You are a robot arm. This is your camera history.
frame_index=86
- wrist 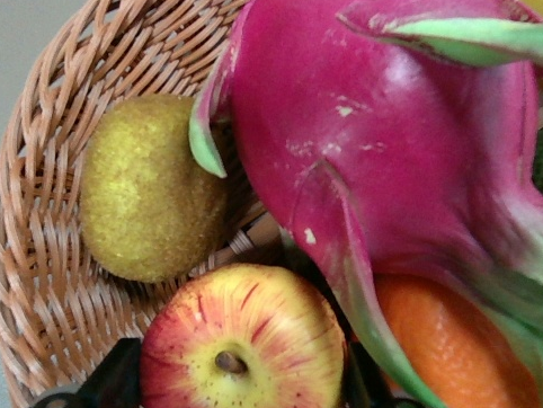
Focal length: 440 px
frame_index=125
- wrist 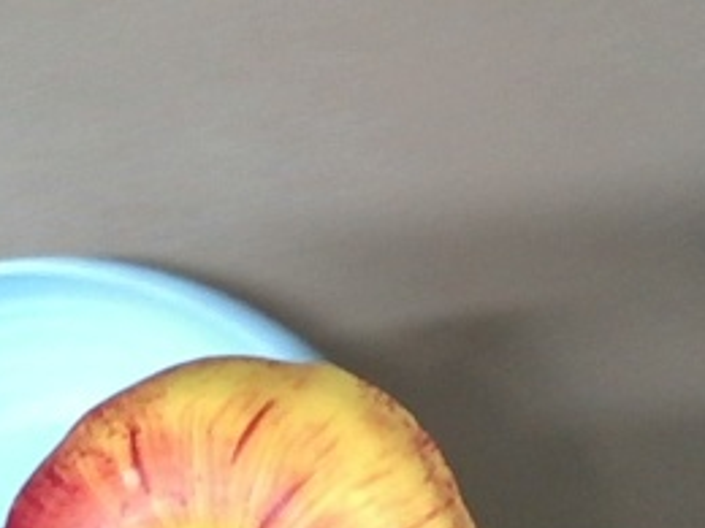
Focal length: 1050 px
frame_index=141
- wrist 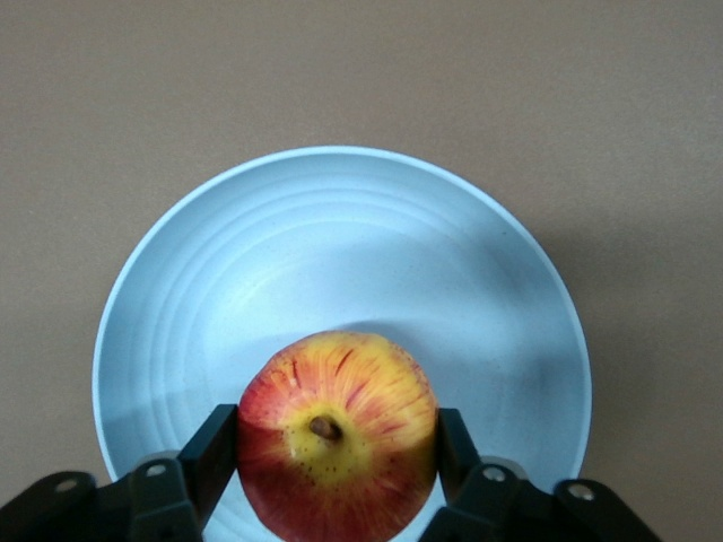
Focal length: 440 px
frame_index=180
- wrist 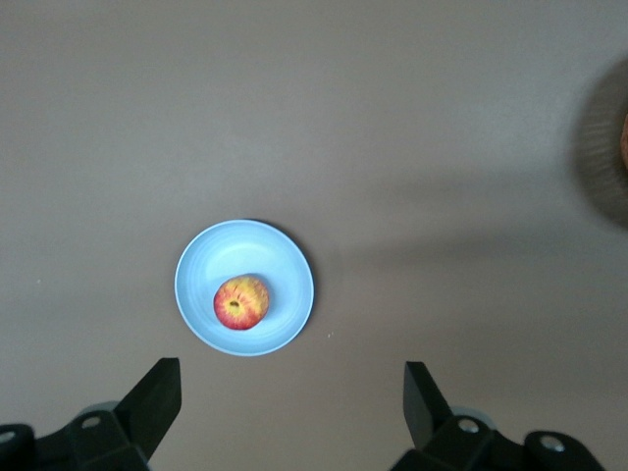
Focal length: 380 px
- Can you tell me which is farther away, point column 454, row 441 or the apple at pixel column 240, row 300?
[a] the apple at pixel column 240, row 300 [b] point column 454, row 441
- [a] the apple at pixel column 240, row 300
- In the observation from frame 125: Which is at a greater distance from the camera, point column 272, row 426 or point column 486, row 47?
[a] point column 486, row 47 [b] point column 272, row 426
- [a] point column 486, row 47
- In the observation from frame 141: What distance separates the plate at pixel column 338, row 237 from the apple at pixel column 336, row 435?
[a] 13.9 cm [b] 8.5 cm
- [b] 8.5 cm
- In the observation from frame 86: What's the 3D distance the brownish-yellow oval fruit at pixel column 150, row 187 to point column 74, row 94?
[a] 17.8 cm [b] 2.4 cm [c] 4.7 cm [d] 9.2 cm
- [c] 4.7 cm
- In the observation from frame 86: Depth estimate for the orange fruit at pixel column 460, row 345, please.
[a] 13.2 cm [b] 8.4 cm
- [a] 13.2 cm
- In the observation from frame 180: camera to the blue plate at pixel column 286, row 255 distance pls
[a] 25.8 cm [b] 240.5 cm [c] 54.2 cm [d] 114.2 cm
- [c] 54.2 cm
